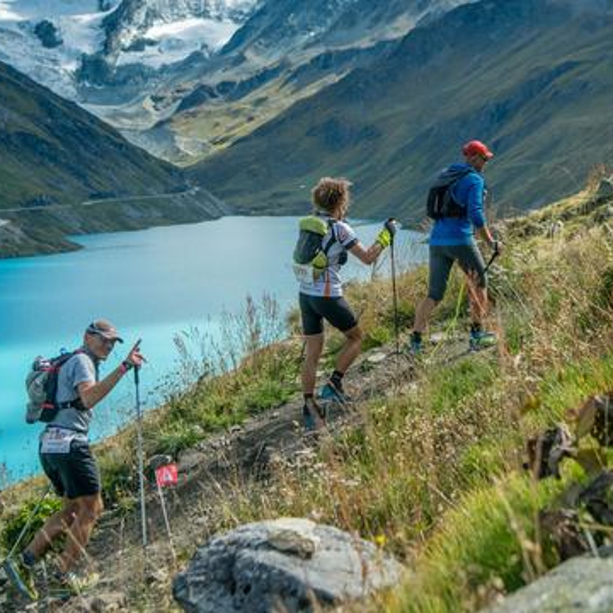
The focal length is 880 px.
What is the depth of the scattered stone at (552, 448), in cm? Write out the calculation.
Edge pixels: (554, 423), (554, 476)
True size ~ 22.1 cm
Apparent size = 476 - 423 = 53 px
Depth = focal length * true size / apparent size = 880 * 22.1 / 53 = 366.9 cm
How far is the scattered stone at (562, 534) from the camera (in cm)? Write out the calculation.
Edge pixels: (550, 508), (568, 559)
True size ~ 20.0 cm
Apparent size = sqrt((568 - 550)**2 + (559 - 508)**2) = 54 px
Depth = focal length * true size / apparent size = 880 * 20.0 / 54 = 325.9 cm
